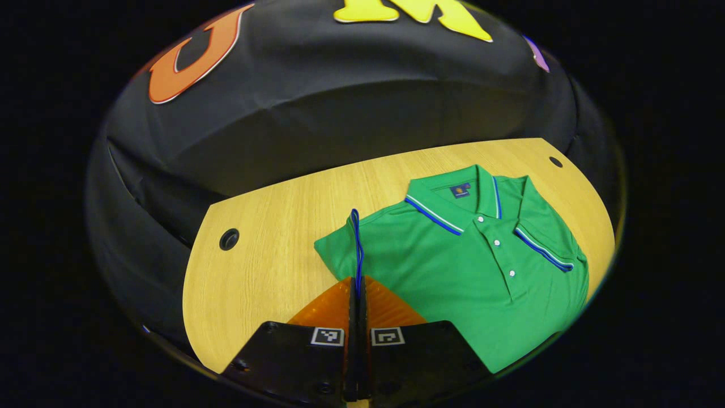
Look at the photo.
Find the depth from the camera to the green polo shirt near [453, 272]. Roughly 18 cm from the viewpoint.
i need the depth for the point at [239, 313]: Roughly 17 cm.
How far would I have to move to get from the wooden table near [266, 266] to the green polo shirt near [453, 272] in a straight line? Just about 25 cm.
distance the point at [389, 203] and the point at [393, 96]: Roughly 21 cm.
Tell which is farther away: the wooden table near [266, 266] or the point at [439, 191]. The point at [439, 191] is further.
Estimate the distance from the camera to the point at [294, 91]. Maybe 22 cm.
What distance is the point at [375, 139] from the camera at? About 33 cm from the camera.
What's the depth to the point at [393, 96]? About 26 cm.
